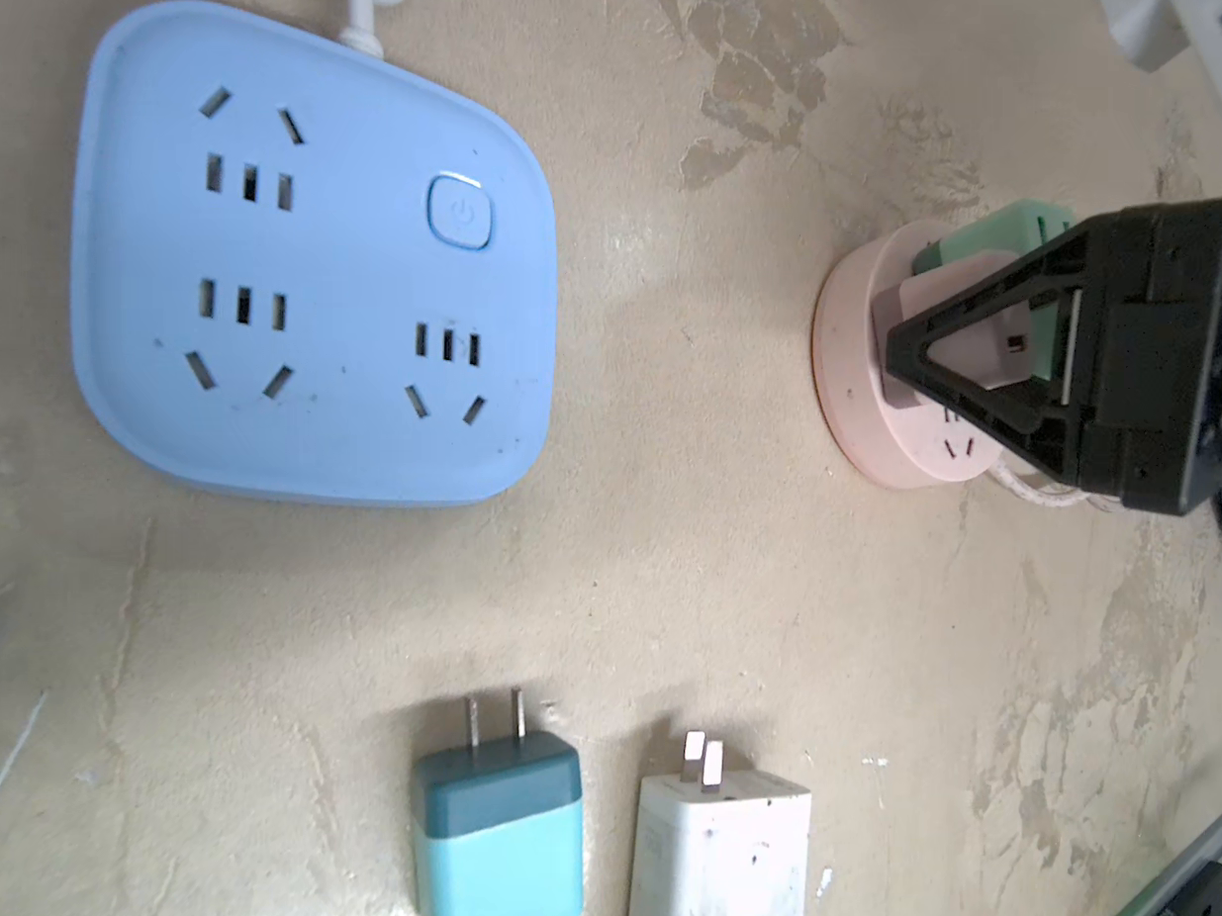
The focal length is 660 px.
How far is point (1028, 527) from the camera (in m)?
0.34
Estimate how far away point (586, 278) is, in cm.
20.2
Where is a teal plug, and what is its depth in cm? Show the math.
Pixel: (501, 794)
Edge pixels: (413, 832), (582, 826)
Span in pixels = √((582 - 413)² + (832 - 826)²) = 169 px
Actual span ≈ 4.1 cm
Distance = focal length · actual span / span in pixels = 660 · 4.1 / 169 = 16.0 cm
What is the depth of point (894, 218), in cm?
27.4
